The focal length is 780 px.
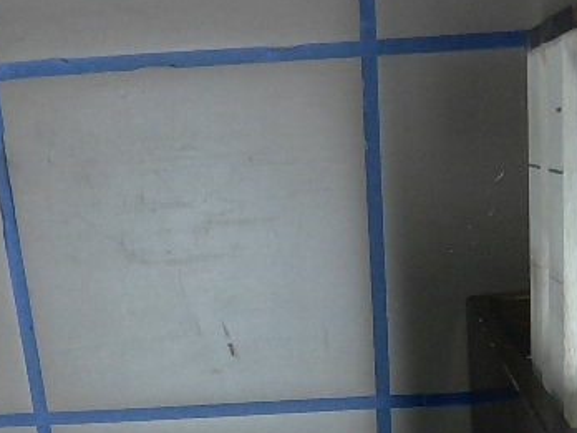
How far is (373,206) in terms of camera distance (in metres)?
0.502

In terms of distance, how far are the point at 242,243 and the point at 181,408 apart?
4.98 inches

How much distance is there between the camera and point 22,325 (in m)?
0.532

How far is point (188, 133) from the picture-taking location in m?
0.501

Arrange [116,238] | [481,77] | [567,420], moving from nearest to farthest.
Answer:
[567,420], [481,77], [116,238]

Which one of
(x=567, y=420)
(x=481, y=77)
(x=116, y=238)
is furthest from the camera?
(x=116, y=238)

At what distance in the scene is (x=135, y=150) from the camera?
1.657ft

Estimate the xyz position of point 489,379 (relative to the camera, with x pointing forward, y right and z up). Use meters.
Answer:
(0.435, 0.116, -0.093)

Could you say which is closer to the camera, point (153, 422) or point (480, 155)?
point (480, 155)

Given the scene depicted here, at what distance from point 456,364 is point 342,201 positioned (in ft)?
0.447

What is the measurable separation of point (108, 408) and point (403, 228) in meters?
0.239

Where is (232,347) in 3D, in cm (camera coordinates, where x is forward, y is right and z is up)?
(52.5, -3.8, -8.9)

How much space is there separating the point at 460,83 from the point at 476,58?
18 mm

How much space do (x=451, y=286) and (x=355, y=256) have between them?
6.7 centimetres

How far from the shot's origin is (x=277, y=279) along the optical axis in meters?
0.515

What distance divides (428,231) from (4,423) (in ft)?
1.061

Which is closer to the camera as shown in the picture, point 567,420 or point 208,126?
point 567,420

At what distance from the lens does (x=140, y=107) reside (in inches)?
19.67

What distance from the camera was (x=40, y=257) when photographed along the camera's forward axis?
20.56 inches

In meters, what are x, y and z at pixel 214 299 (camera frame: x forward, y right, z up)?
(0.520, -0.049, -0.056)

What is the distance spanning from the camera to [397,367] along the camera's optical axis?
520 mm

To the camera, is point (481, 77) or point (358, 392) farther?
point (358, 392)

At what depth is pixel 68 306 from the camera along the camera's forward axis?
0.527 metres
